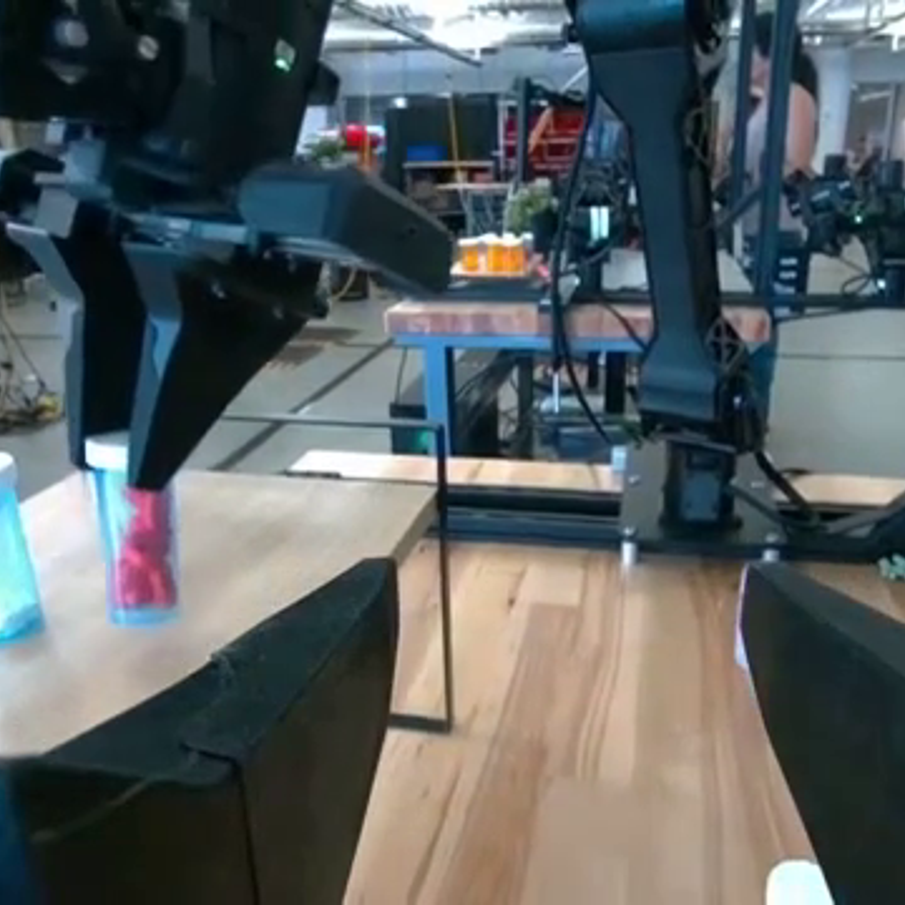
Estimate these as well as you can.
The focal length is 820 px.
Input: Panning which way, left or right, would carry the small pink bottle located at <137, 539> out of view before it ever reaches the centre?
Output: right
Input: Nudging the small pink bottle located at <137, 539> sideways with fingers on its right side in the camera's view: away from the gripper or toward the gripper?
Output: away from the gripper
